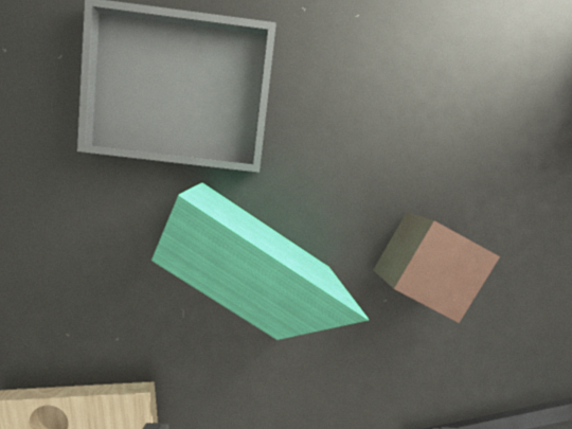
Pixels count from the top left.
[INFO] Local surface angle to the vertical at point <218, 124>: 90 deg
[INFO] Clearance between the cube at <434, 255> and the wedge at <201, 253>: 3.4 centimeters
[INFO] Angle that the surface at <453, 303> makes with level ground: 0 deg
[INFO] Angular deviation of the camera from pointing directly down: 8 deg
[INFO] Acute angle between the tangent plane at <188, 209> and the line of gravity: 32 deg
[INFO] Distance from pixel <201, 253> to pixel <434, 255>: 15.1 centimeters
